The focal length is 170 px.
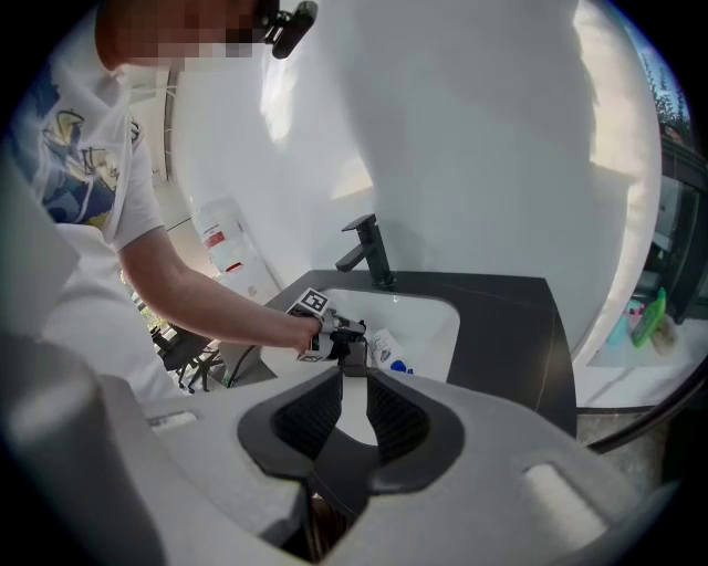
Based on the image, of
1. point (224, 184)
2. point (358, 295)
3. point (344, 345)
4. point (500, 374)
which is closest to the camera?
point (500, 374)

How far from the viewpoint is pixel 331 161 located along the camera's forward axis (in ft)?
1.272

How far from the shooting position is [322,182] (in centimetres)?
44.1

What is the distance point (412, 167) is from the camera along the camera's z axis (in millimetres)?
305

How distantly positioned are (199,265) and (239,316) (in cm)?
246.0

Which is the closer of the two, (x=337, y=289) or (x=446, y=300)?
(x=446, y=300)

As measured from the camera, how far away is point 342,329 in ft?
1.302

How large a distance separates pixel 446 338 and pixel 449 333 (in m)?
0.012

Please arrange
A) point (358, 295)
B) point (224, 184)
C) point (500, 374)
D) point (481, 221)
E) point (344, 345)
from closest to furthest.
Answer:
point (500, 374) < point (481, 221) < point (344, 345) < point (358, 295) < point (224, 184)

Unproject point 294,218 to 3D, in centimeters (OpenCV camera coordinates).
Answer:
(-23.0, -25.0, 58.8)

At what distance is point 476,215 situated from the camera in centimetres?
28.9

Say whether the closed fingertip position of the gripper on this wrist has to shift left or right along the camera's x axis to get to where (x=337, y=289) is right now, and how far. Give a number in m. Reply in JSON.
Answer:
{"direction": "left", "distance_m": 0.048}

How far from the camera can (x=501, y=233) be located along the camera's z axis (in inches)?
10.88

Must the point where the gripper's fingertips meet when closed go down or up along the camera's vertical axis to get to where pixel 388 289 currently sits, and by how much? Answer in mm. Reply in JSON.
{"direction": "up", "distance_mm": 40}

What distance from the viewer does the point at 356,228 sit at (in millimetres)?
343

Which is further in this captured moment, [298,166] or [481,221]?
[298,166]

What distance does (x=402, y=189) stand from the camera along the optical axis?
34.6cm

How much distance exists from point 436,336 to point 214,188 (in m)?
1.403

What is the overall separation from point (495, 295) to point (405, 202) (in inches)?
11.07

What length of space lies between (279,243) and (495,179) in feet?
2.668

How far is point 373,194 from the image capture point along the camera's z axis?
387 mm

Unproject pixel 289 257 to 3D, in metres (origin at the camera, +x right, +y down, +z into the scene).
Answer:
(-0.317, -0.130, 0.762)

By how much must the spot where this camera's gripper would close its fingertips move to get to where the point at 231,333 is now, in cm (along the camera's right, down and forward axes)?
(-21.2, 3.4, 14.4)

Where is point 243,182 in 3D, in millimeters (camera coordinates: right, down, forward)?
(-520, -473, 624)

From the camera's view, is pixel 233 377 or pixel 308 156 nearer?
pixel 233 377

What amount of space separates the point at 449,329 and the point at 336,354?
0.261 m

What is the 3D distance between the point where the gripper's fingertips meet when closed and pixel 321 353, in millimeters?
251
